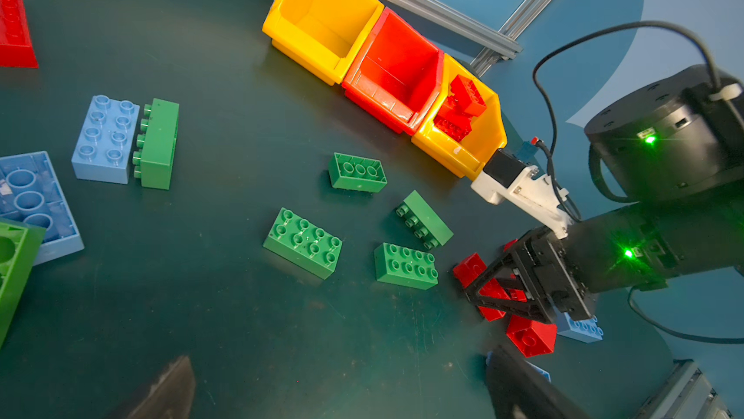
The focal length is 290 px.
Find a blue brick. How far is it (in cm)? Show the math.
Location: (104, 143)
Edge pixels: (98, 180), (110, 99)
Apparent size = √((110 - 98)² + (180 - 99)²) = 82 px
True size ≈ 6.2 cm
Distance from the camera = focal length × true size / apparent size = 290 × 6.2 / 82 = 21.9 cm
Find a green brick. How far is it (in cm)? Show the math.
Location: (298, 240)
Edge pixels: (272, 226), (336, 261)
Apparent size = √((336 - 272)² + (261 - 226)²) = 73 px
True size ≈ 6.3 cm
Distance from the camera = focal length × true size / apparent size = 290 × 6.3 / 73 = 25.0 cm
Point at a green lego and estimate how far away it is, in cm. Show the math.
Location: (159, 119)
Edge pixels: (149, 187), (161, 99)
Apparent size = √((161 - 149)² + (187 - 99)²) = 89 px
True size ≈ 6.7 cm
Distance from the camera = focal length × true size / apparent size = 290 × 6.7 / 89 = 21.8 cm
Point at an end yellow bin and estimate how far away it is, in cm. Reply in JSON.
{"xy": [324, 14], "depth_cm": 48.6}
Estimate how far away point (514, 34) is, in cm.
76.5
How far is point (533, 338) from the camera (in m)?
0.321
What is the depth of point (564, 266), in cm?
24.3
